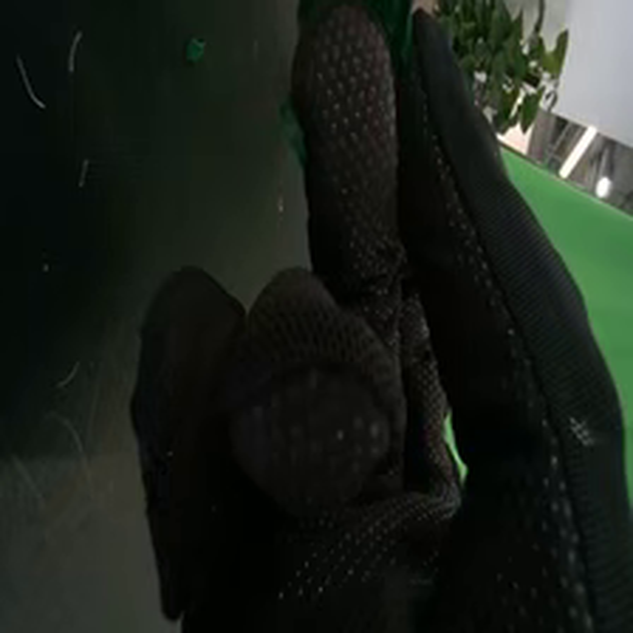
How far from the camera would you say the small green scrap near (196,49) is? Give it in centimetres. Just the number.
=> 10.6
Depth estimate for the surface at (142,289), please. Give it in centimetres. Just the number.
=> 11.3
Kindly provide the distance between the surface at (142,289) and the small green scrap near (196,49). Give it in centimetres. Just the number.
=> 5.0
